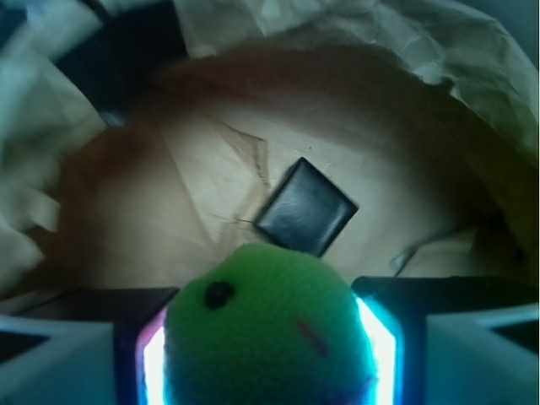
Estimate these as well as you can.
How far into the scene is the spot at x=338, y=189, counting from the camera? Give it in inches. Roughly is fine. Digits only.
7
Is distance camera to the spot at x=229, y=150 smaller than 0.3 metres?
Yes
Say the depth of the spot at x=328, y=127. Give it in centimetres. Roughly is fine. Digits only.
17
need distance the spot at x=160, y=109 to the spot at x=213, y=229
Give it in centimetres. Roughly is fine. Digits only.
8
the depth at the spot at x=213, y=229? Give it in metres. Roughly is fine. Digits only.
0.16
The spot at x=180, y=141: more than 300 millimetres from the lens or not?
No
